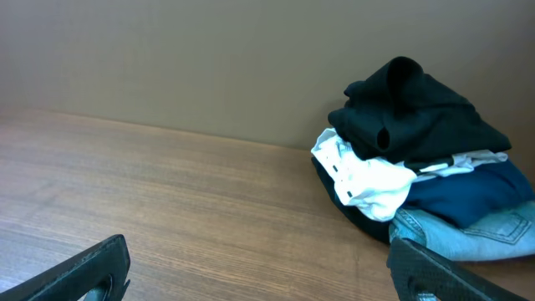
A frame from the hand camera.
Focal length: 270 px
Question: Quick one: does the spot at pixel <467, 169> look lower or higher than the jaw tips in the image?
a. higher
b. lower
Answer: a

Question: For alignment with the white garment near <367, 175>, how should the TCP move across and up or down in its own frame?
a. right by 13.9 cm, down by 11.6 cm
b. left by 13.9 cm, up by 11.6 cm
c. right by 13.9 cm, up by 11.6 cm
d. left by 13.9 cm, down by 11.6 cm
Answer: a

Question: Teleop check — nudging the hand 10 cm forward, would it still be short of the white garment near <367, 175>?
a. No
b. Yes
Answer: b

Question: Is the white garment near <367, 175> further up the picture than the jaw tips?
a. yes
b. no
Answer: a

